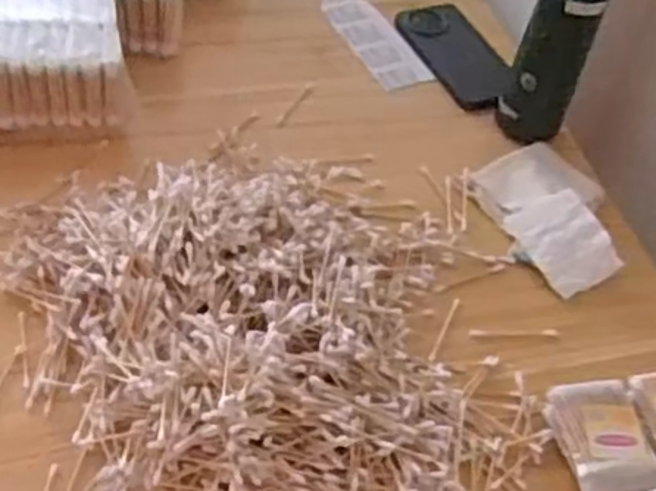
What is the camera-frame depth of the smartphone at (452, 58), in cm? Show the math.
Edge pixels: (407, 10), (493, 109)
True size across the view ≈ 13.0 cm
Size in the image = sqrt((493 - 407)^2 + (109 - 10)^2) = 131 px
Focal length ≈ 870 px
Distance = focal length * true size / size in the image = 870 * 13.0 / 131 = 86.3 cm
